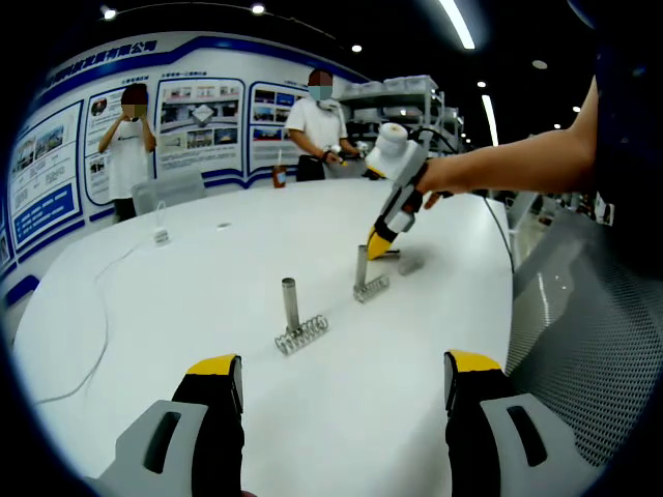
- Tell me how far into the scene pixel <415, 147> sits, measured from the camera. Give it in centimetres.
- Roughly 25 centimetres.
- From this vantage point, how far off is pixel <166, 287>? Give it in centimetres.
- Depth: 24 centimetres.
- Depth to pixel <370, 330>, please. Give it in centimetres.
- I'd say 21 centimetres.
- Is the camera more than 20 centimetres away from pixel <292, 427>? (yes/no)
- No
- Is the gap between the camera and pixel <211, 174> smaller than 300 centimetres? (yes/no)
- Yes
